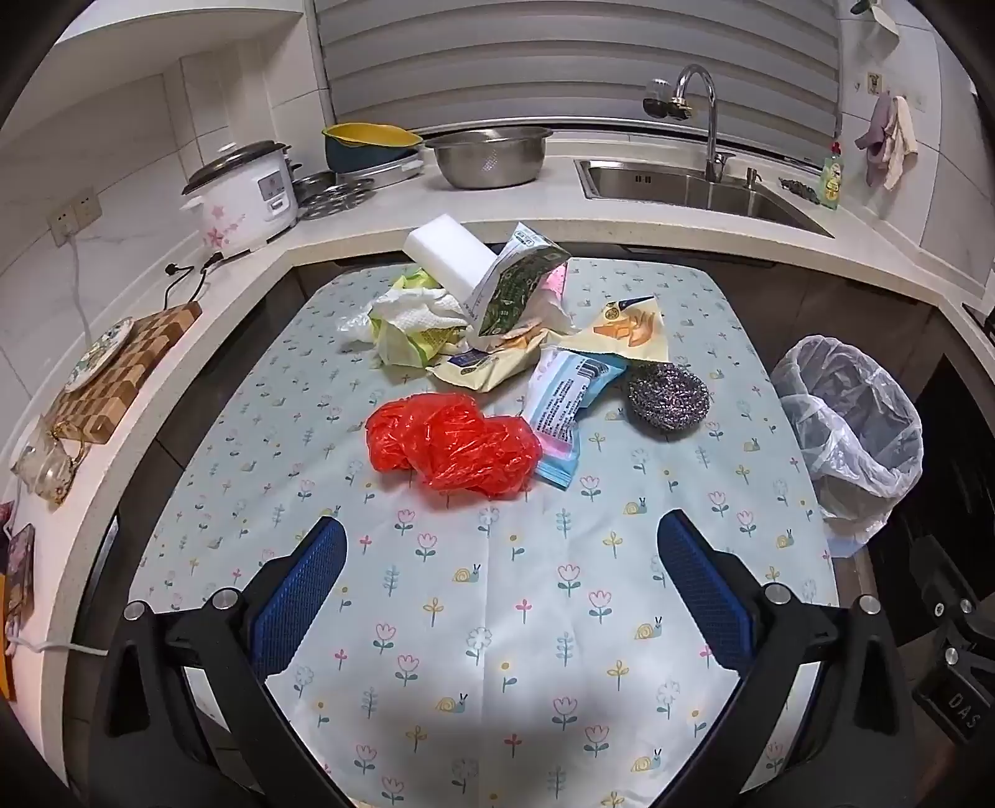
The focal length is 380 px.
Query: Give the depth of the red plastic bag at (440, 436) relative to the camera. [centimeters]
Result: 26.2
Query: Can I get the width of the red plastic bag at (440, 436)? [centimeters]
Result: 7.0
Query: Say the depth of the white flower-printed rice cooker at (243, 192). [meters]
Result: 0.554
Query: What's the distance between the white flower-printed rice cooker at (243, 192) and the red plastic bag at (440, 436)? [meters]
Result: 0.711
